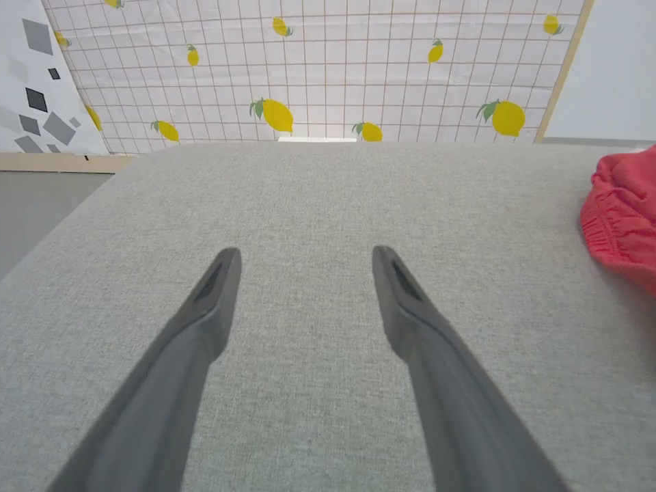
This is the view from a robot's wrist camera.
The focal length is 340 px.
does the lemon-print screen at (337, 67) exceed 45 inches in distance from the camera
no
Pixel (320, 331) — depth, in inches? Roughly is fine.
Maybe 8 inches.
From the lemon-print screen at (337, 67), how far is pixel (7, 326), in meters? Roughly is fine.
I get 0.82 meters.
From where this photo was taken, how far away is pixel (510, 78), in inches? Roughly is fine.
It's 32 inches away.
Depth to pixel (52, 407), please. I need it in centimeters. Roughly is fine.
Roughly 18 centimeters from the viewpoint.
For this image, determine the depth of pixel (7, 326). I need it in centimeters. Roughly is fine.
That's 22 centimeters.
